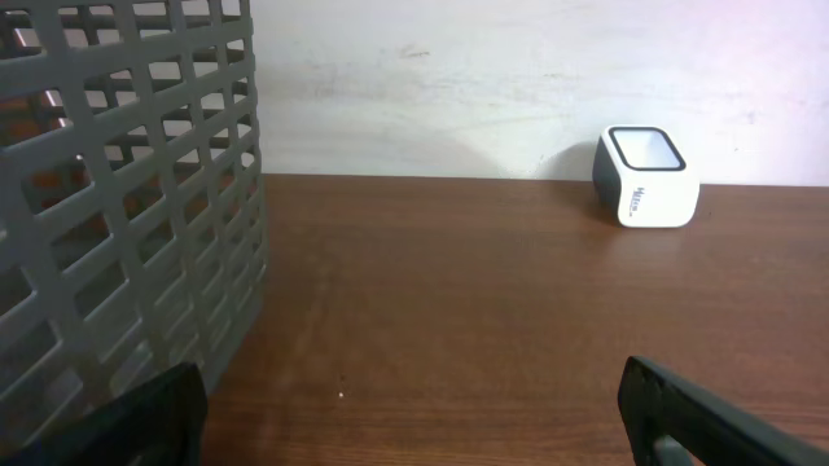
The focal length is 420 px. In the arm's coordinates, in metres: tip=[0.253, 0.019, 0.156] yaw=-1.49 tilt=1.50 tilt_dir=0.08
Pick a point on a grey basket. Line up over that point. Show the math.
Grey basket: pixel (134, 247)
Spot straight below the gripper: below the image
Offset right in the image ≈ -0.121 m
Offset up in the image ≈ 0.086 m
Image right, in the arm's axes = (cos(yaw), sin(yaw)) = (cos(-1.49), sin(-1.49)) = (0.081, -0.997)
Image up, in the arm's axes = (-sin(yaw), cos(yaw)) = (0.997, 0.081)
Move = offset right * image right + offset up * image up = -0.121 * (0.081, -0.997) + 0.086 * (0.997, 0.081) = (0.076, 0.128) m
Target = tip + move = (0.253, 0.019) + (0.076, 0.128) = (0.329, 0.147) m
Distance to move = sqrt(0.076^2 + 0.128^2) = 0.149 m
Already lined up (within 0.02 m)? 0.149 >= 0.02, so no
